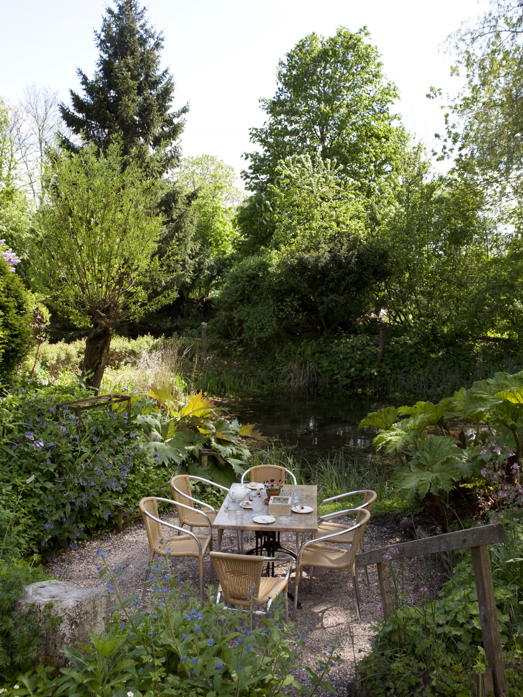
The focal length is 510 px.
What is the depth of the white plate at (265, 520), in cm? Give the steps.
Edges: (252, 519), (276, 519)
Real span ~ 17.2 cm
Span in pixels = 276 - 252 = 24 px
Depth = focal length * real span / span in pixels = 510 * 17.2 / 24 = 365.5 cm
